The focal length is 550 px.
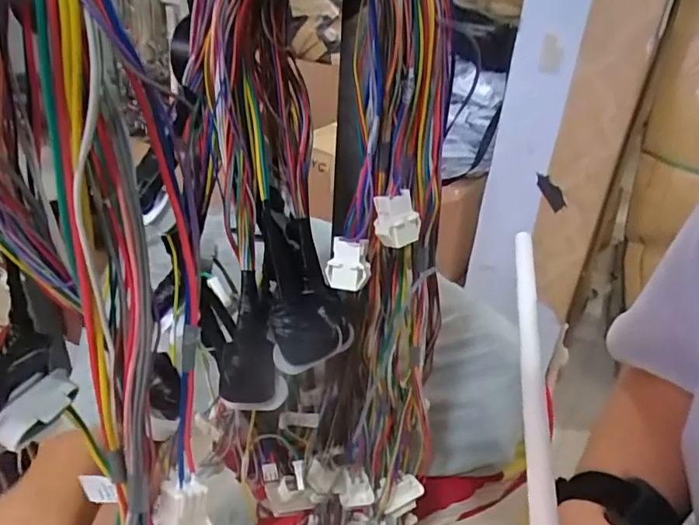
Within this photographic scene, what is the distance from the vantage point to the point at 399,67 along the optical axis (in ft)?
1.023

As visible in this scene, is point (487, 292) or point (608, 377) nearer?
point (487, 292)

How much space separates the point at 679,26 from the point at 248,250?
4.111ft

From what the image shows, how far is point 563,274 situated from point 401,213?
1.151 metres

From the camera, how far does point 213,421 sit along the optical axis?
43.0 cm

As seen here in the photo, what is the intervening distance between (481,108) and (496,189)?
258 mm

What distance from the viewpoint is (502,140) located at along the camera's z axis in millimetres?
1316

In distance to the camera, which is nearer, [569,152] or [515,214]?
[569,152]

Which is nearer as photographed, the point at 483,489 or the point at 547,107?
the point at 483,489

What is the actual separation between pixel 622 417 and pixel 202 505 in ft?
0.886

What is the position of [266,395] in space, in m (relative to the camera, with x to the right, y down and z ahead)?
(-0.053, 0.084, 0.347)

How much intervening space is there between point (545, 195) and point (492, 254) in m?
0.200

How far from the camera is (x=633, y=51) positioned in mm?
1135

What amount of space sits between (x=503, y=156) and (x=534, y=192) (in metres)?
0.139

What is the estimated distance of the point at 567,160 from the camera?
1.224m

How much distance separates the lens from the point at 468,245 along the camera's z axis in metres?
1.639

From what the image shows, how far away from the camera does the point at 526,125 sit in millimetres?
1300

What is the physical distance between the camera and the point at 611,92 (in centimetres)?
116.7

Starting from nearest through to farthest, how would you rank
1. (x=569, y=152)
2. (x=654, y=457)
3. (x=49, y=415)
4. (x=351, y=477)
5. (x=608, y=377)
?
(x=49, y=415) < (x=654, y=457) < (x=351, y=477) < (x=569, y=152) < (x=608, y=377)

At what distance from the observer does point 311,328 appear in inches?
13.11

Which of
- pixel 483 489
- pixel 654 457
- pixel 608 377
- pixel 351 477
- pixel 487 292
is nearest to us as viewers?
pixel 654 457

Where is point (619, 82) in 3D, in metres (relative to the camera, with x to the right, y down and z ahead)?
(0.568, -0.378, 1.154)

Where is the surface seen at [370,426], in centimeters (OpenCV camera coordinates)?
(1.7, 13.9, 46.4)
